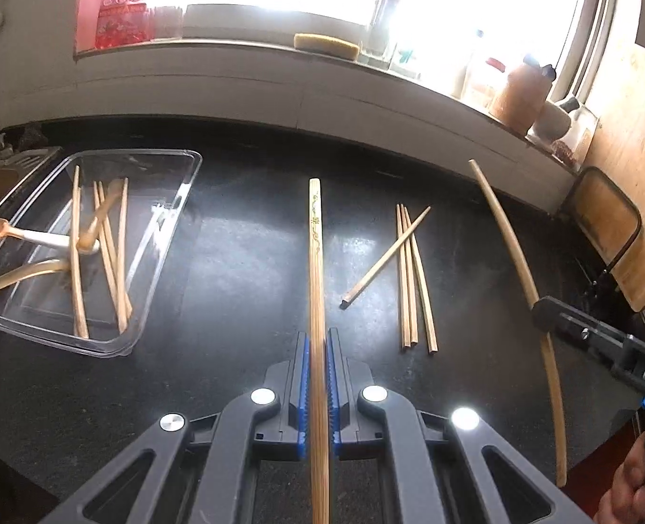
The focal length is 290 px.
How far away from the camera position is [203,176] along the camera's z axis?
0.362 metres

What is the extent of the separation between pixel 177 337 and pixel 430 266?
0.957 ft

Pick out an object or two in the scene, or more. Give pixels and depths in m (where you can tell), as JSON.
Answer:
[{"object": "wooden chopstick", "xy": [315, 253], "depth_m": 0.157}, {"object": "red packet", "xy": [116, 2]}, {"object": "wooden cutting board", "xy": [644, 172]}, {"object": "sponge", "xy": [327, 46], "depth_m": 0.366}, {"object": "clear plastic tray", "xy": [160, 239]}]

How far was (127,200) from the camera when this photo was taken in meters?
0.292

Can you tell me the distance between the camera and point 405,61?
15.89 inches

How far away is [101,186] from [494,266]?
56.7 centimetres

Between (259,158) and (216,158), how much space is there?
0.223ft

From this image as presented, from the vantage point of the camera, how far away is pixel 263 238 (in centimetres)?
30.7

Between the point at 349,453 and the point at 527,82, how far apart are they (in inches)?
24.44

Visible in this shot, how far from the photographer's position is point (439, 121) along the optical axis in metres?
0.443

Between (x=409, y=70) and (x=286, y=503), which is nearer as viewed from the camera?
(x=286, y=503)

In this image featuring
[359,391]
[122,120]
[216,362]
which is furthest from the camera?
[122,120]

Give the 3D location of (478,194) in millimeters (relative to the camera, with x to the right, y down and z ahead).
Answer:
(327, -141, 535)

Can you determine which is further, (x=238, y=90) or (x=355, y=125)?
(x=355, y=125)

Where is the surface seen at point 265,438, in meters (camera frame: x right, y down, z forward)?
(-0.015, 0.046, 0.065)

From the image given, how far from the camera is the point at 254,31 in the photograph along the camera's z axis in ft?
1.258

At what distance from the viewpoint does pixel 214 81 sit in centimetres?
38.2

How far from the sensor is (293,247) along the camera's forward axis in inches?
12.13
